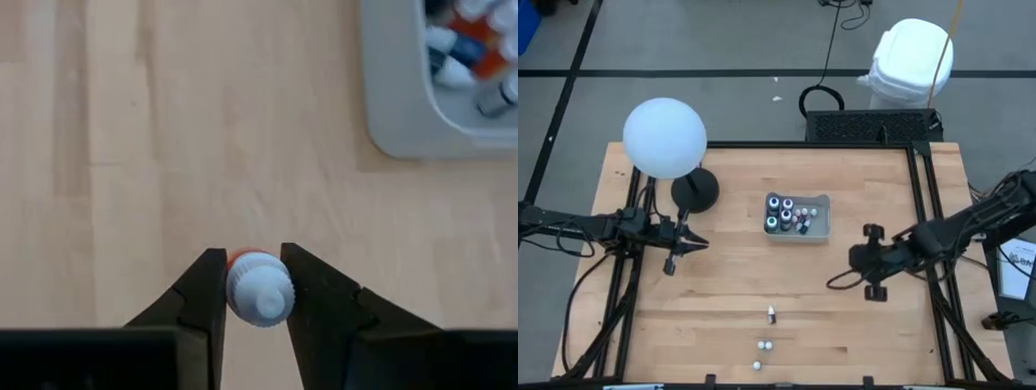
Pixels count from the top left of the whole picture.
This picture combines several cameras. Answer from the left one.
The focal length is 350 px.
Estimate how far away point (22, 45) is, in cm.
25.2
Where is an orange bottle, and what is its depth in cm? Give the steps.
Pixel: (257, 292)
Opposite edges: (260, 251), (260, 326)
Size in the image = 326 - 251 = 75 px
Physical size ~ 1.9 cm
Depth = focal length * physical size / size in the image = 350 * 1.9 / 75 = 8.9 cm
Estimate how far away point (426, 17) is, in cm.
25.8
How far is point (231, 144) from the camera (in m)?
0.248
